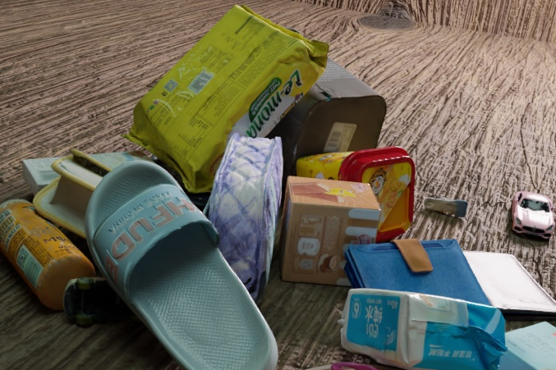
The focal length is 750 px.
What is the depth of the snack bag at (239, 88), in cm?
94.1
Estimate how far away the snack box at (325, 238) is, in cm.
82.1
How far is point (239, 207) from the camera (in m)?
0.753
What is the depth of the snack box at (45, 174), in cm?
92.9
